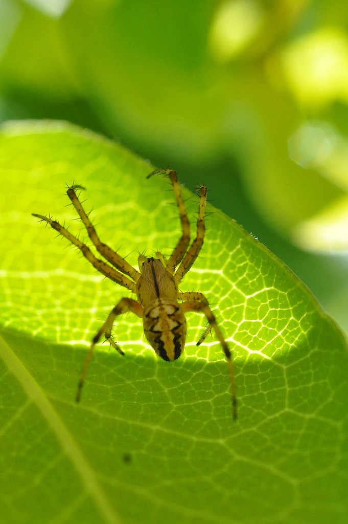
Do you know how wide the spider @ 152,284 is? about 1 centimeter
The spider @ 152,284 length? about 2 centimeters
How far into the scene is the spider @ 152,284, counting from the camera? about 6 centimeters
